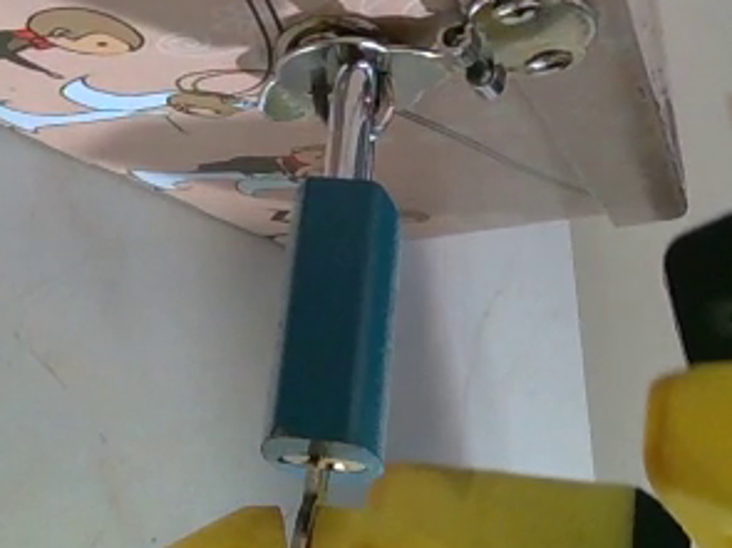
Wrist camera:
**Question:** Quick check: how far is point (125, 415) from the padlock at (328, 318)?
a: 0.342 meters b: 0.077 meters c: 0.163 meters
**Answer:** b

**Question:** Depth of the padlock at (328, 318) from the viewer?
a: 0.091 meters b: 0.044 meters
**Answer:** a

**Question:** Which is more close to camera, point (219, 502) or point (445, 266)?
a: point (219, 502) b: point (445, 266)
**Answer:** a

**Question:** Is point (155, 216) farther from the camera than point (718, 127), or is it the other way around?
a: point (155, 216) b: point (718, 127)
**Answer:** b

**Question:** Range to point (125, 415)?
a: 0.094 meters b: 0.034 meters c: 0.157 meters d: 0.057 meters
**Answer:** c

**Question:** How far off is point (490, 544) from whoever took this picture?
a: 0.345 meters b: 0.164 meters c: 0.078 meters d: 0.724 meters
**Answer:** b

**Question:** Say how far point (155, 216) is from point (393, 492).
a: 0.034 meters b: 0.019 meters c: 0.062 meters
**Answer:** c

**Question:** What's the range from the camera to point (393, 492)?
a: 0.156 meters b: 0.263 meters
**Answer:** a

